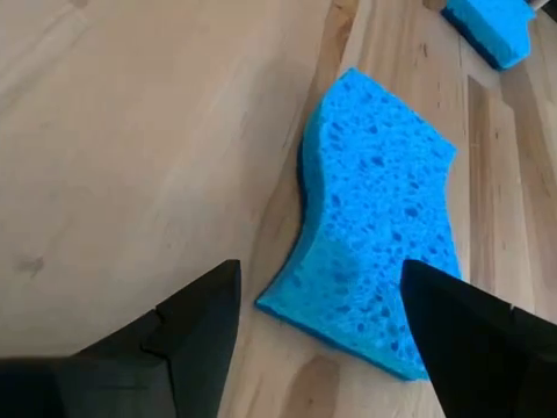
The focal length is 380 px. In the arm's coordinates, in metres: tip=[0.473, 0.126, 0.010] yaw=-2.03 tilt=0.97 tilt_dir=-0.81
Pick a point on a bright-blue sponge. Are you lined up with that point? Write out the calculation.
Bright-blue sponge: at (378, 232)
Where the gripper would land, going straight down: (326, 273)
Error right in the picture ≈ 0.020 m
Error up in the picture ≈ 0.018 m
Picture right, in the arm's axes = (cos(yaw), sin(yaw)) = (cos(-2.03), sin(-2.03)) = (-0.443, -0.896)
Picture up, in the arm's axes = (-sin(yaw), cos(yaw)) = (0.896, -0.443)
Move = error right × picture right + error up × picture up = 0.020 × (-0.443, -0.896) + 0.018 × (0.896, -0.443) = (0.007, -0.026) m
New position = tip + move = (0.473, 0.126) + (0.007, -0.026) = (0.480, 0.100) m
Length of the move = √(0.007² + (-0.026)²) = 0.027 m
Lined up (within 0.02 m)? 0.027 ≥ 0.02, so no
